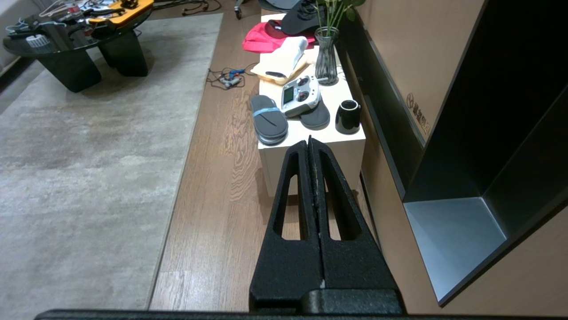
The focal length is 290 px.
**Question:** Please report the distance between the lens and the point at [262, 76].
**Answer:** 1.25 m

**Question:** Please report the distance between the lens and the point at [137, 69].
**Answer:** 2.12 m

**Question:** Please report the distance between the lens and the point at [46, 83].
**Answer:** 2.21 m

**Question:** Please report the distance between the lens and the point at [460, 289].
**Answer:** 0.57 m

